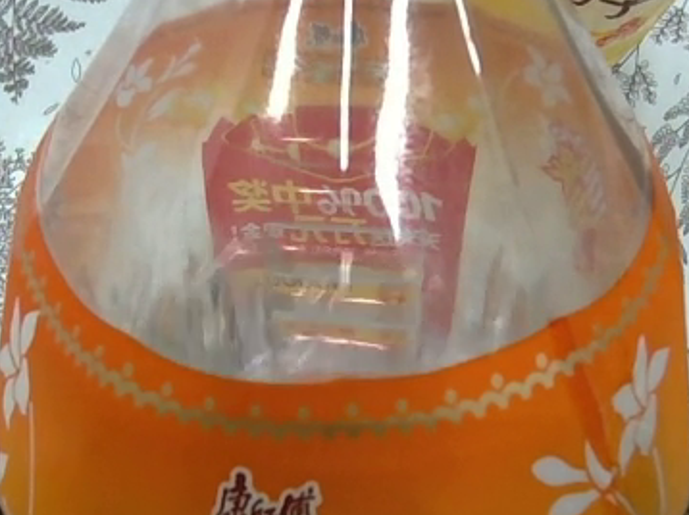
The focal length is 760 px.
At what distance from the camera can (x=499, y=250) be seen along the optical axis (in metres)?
0.066

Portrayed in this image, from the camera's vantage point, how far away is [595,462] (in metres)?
0.064

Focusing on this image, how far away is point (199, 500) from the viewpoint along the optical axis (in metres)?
0.061

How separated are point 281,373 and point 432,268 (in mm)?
16

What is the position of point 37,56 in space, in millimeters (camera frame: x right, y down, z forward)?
(-119, -78, 296)

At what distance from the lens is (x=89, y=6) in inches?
11.84

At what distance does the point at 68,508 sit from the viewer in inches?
2.63

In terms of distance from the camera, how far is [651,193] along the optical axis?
0.262 feet

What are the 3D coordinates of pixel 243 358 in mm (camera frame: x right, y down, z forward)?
(-8, 8, 60)

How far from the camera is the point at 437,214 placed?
0.067 metres

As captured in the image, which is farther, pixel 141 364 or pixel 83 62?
pixel 83 62

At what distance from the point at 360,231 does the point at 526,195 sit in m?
0.017

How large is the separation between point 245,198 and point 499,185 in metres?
0.023

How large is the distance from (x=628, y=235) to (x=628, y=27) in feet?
0.570

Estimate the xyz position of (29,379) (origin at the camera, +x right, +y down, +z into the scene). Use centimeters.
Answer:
(-2.9, 1.1, 7.0)

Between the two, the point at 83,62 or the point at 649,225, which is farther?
the point at 83,62

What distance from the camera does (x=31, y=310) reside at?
0.070 m

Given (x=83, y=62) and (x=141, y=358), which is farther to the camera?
(x=83, y=62)

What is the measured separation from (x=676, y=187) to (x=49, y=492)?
0.292 meters

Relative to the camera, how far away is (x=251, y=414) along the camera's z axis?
2.32 inches
